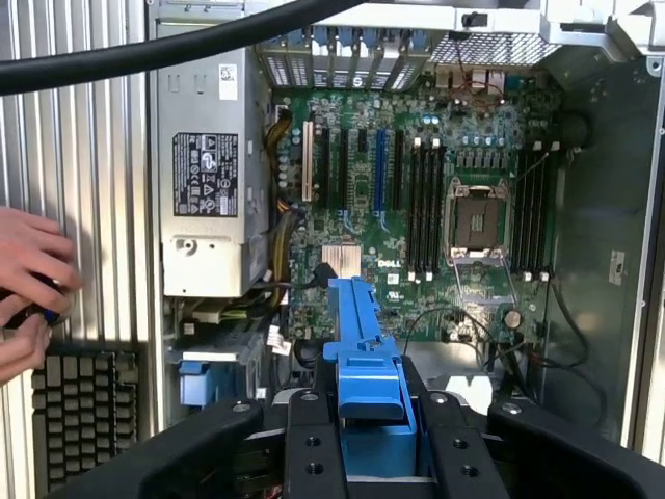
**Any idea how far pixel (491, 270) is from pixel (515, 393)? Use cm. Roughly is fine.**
Around 16 centimetres.

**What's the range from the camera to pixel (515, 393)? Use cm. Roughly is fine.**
50 centimetres, roughly.

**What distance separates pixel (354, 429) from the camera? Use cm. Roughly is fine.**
About 11 centimetres.

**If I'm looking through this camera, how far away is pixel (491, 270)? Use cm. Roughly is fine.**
Estimated at 49 centimetres.

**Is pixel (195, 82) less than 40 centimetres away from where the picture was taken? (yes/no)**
yes

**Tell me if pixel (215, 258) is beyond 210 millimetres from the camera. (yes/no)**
yes

